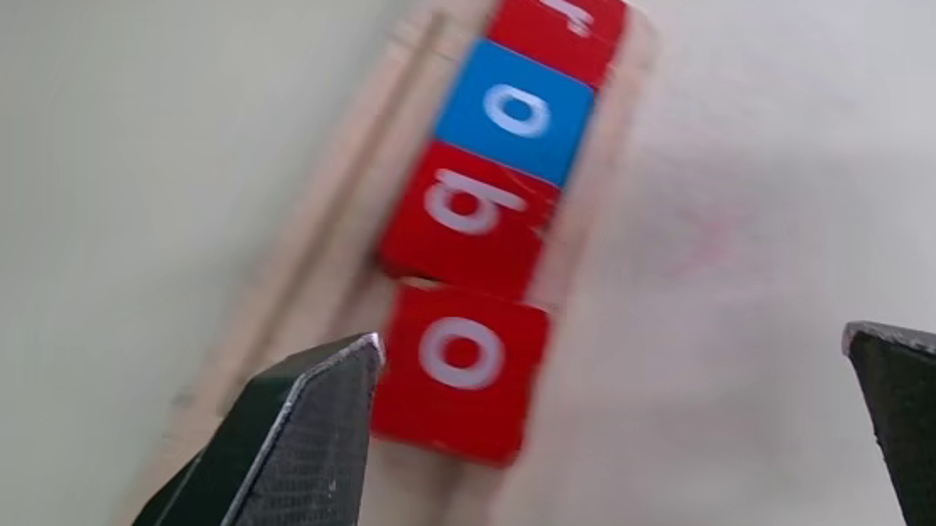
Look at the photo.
Prompt: Can I get the width of the small blue square at (515, 110)?
Response: Approx. 1.2 inches.

Prompt: What distance is the red letter block at (462, 349) from the camera at?
Response: Approx. 5.1 inches.

Prompt: What's the distance between the small blue square at (515, 110) and the red letter block at (462, 349)?
Response: Approx. 2.4 inches.

